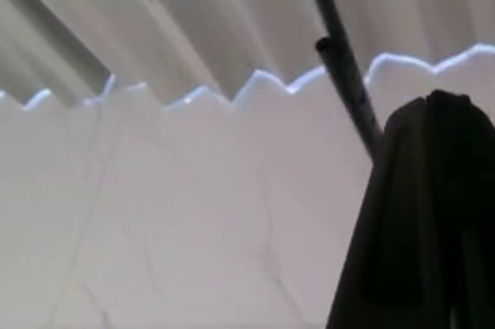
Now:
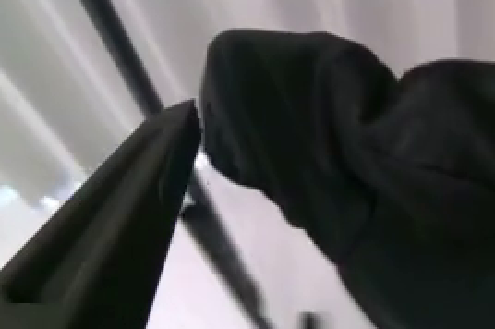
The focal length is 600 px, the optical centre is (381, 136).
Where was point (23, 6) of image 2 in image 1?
out of view
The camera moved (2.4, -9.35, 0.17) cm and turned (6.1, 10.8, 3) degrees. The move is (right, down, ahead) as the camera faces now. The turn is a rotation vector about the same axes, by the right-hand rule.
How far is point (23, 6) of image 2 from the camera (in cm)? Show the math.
In image 1: out of view, so can't triangulate
Estimated depth ≈ 112.2 cm
